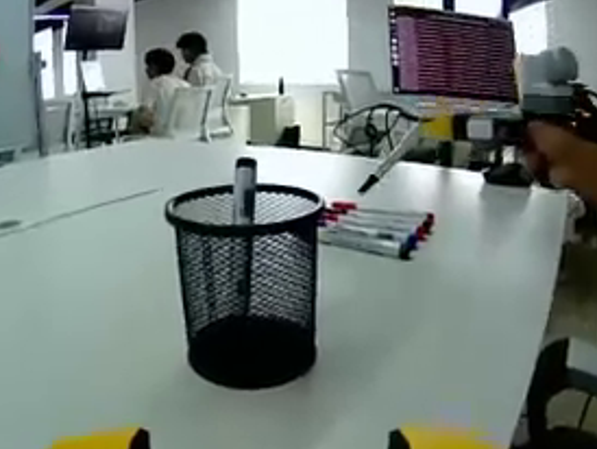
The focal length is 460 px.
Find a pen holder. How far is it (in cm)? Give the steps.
Location: (249, 275)
Opposite edges: (181, 287), (317, 287)
Span in the image = 317 - 181 = 136 px
Actual span: about 7.5 cm
Distance from the camera = focal length * actual span / span in the image = 460 * 7.5 / 136 = 25.4 cm
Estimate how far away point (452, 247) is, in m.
0.460
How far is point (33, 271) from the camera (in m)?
0.421
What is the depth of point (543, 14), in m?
3.480
